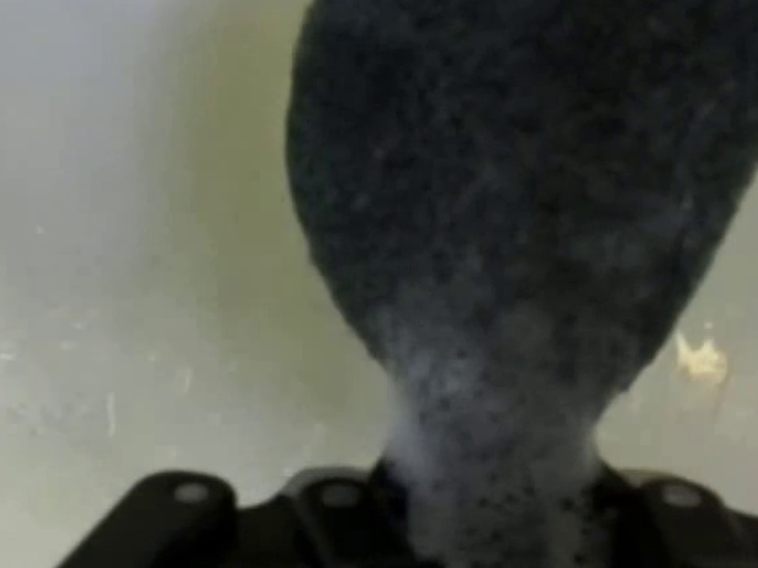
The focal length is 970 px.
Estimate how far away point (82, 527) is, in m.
0.203
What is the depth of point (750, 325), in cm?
20.5
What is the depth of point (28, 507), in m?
0.201
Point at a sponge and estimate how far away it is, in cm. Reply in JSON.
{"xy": [548, 77], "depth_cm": 11.6}
